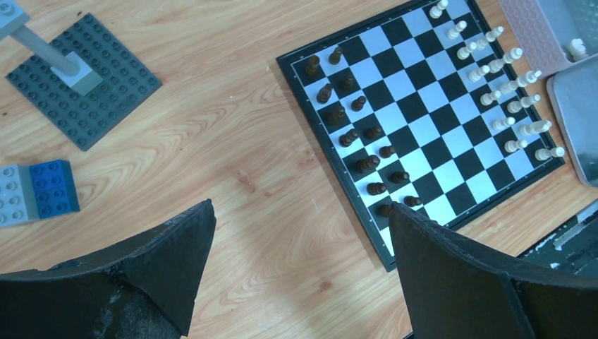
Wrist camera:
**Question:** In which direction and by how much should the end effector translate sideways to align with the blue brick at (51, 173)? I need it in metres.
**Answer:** 0.294 m to the left

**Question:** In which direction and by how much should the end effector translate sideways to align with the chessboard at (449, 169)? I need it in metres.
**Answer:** 0.201 m to the right

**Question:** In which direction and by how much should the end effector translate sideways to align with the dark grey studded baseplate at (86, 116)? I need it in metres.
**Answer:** 0.269 m to the left

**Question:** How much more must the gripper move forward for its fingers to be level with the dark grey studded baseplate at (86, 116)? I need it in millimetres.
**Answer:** 208 mm

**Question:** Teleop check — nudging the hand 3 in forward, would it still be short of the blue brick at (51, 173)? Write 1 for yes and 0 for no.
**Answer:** 1

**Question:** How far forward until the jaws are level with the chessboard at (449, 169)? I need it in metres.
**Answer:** 0.187 m

